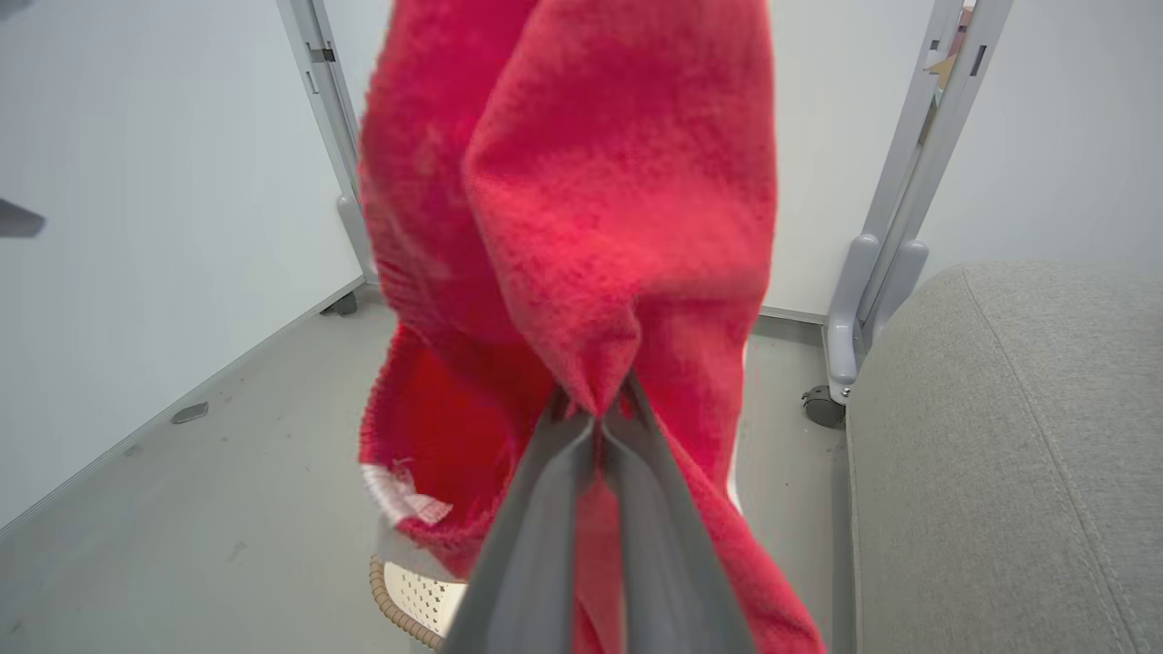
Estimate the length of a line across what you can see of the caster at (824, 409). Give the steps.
Real span ≈ 6.5 cm
Opposite edges: (809, 390), (838, 425)
Span in the image = √((838 - 809)² + (425 - 390)²) = 45 px
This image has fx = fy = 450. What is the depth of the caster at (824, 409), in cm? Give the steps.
Distance from the camera = focal length · real span / span in the image = 450 · 6.5 / 45 = 65.0 cm
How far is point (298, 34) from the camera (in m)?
0.720
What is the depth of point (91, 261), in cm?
54.3
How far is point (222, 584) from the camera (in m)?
0.533
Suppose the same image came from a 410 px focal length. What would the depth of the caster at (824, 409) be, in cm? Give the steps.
Distance from the camera = focal length · real span / span in the image = 410 · 6.5 / 45 = 59.2 cm
